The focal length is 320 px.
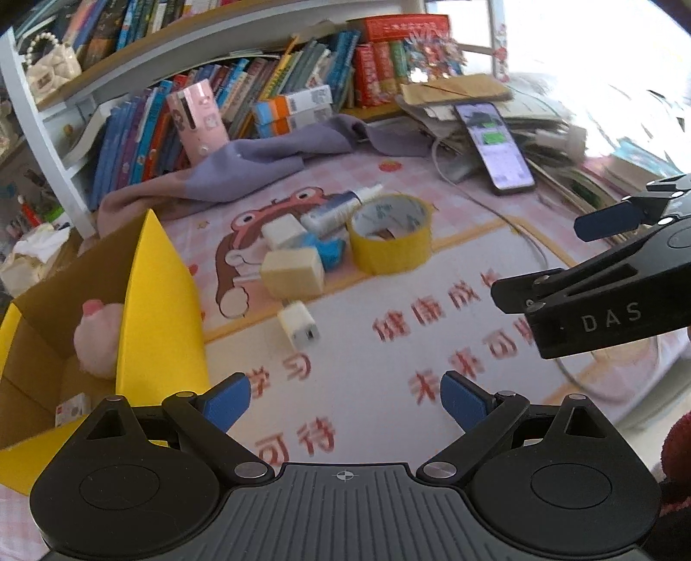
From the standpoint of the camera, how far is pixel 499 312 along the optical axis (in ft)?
0.85

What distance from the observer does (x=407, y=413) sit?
217mm

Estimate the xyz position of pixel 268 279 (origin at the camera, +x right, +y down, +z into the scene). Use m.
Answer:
(-0.072, -0.017, 0.292)

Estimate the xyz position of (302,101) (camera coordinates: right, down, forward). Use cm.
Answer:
(-8.2, -35.9, 50.6)

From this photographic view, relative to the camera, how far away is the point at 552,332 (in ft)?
0.33

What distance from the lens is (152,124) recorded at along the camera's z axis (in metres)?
0.47

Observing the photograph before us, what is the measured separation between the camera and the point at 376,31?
503 mm

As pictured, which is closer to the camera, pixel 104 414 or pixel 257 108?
pixel 104 414

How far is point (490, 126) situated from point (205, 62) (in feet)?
1.69

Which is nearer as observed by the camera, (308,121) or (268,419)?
(268,419)

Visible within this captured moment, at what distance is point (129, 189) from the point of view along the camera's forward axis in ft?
1.43

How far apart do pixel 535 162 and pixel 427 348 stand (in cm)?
34.8

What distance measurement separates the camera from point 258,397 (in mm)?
243

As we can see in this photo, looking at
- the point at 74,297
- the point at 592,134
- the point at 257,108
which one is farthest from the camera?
the point at 592,134

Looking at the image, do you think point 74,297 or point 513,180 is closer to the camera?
point 74,297

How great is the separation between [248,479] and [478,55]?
0.83 meters

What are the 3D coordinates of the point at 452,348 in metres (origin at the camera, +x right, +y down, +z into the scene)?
(0.084, 0.041, 0.246)

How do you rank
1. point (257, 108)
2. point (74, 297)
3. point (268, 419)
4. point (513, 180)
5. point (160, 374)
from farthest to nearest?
point (257, 108)
point (513, 180)
point (74, 297)
point (268, 419)
point (160, 374)

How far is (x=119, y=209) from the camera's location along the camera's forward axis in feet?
1.42

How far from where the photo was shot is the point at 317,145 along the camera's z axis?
0.50 m

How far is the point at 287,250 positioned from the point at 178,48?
0.65 meters

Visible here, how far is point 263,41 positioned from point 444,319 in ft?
2.34

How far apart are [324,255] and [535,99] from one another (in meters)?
0.49
